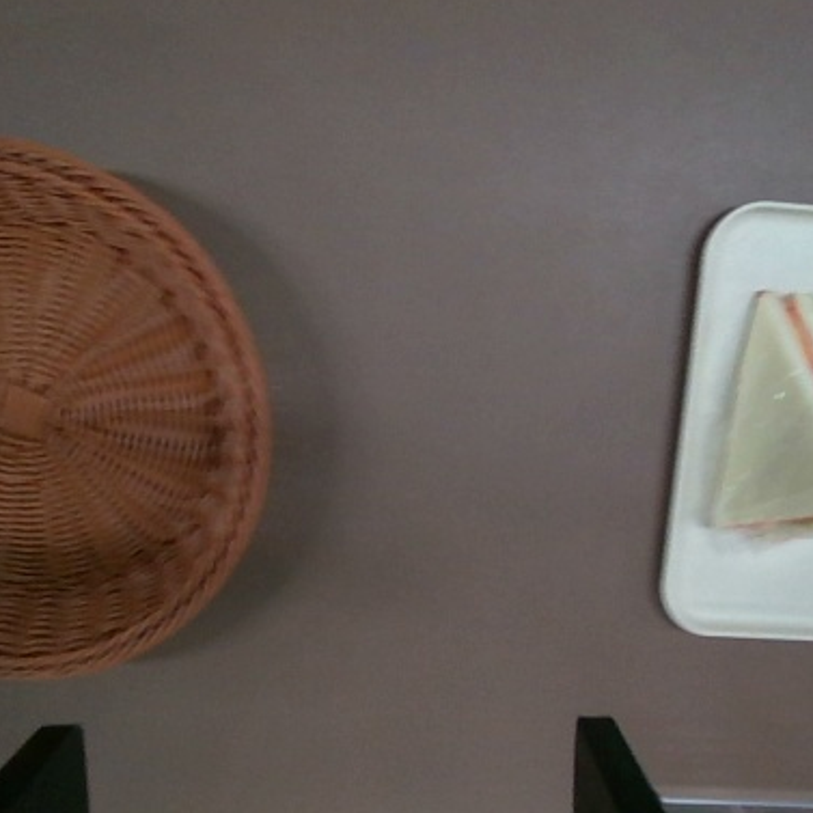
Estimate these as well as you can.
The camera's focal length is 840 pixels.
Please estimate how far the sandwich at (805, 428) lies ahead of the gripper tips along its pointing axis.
The approach depth from the fingertips to the sandwich at (805, 428) is about 12.3 inches.
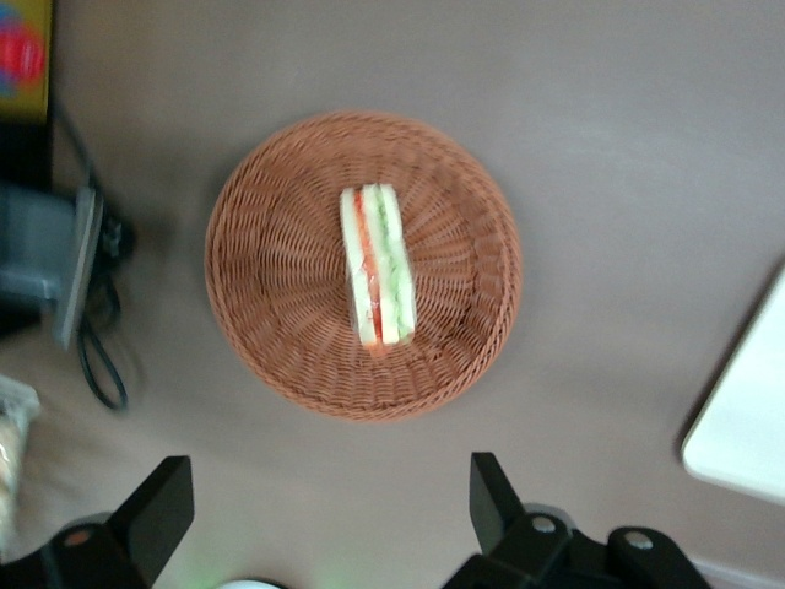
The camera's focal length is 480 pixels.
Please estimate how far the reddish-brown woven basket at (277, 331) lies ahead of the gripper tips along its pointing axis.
The approach depth from the fingertips to the reddish-brown woven basket at (277, 331) is about 13.1 inches.
